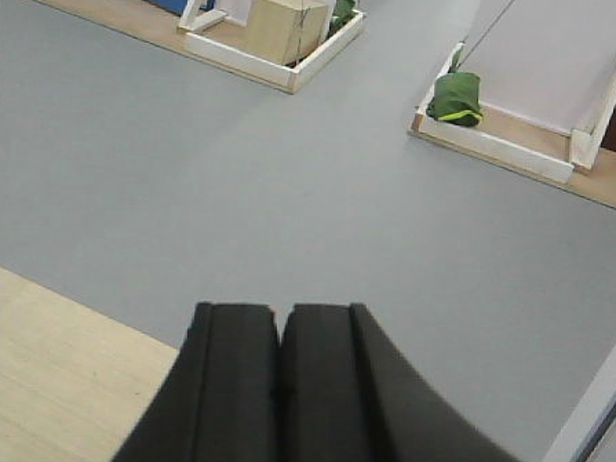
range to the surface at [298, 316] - 0.11 meters.
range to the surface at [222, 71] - 2.91 meters.
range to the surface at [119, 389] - 1.41 meters.
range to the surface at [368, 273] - 1.96 meters.
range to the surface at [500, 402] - 1.68 meters.
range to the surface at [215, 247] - 1.87 meters.
